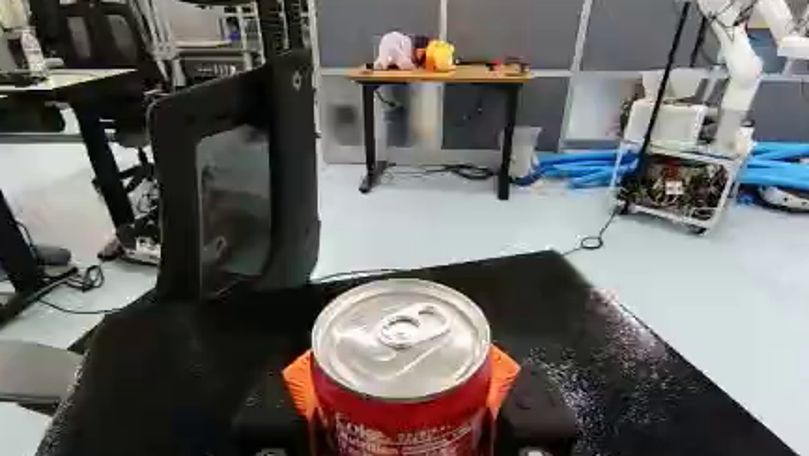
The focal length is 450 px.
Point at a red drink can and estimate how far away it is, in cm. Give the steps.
Pixel: (400, 346)
Opposite edges: (327, 428), (482, 428)
Size in pixels = 482 - 327 = 155 px
Real size ≈ 4.6 cm
Distance from the camera = focal length * real size / size in pixels = 450 * 4.6 / 155 = 13.4 cm
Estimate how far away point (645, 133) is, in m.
2.342
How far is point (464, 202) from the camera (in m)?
2.795
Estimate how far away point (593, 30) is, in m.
2.724
